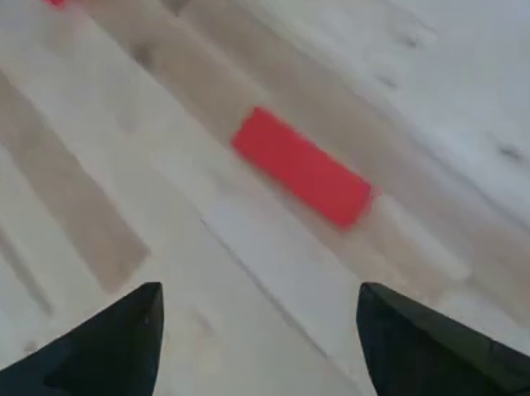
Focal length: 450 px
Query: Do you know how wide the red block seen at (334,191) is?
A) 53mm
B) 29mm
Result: B
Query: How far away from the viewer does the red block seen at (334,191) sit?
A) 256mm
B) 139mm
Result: A
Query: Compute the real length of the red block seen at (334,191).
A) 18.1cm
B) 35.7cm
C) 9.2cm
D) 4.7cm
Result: C
